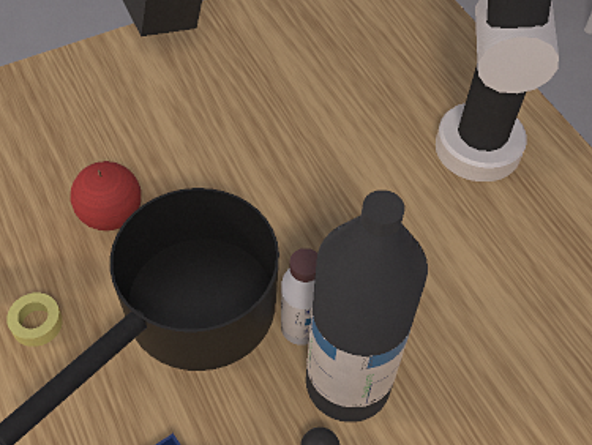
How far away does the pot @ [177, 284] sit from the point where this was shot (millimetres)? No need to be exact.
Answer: Roughly 891 millimeters.
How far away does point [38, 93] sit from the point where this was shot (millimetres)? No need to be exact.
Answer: Roughly 1052 millimeters.
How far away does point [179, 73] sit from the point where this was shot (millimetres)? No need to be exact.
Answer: Roughly 1078 millimeters.
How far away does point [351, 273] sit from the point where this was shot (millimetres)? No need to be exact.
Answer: Roughly 611 millimeters.
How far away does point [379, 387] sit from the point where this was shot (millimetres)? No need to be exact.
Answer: Roughly 753 millimeters.
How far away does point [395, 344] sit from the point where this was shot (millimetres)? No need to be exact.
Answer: Roughly 684 millimeters.
